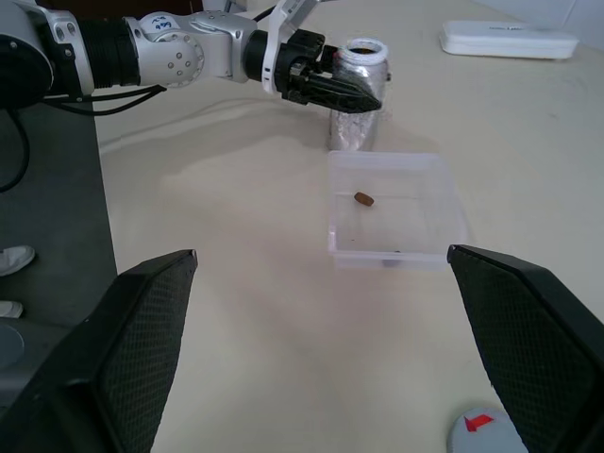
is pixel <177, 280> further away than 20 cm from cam No.
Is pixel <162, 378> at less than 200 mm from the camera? Yes.
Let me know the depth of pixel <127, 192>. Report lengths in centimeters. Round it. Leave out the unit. 36
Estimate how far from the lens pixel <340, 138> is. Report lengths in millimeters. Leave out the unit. 393
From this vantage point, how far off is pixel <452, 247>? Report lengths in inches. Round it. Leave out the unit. 4
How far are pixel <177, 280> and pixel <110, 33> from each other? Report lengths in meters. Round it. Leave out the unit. 0.31
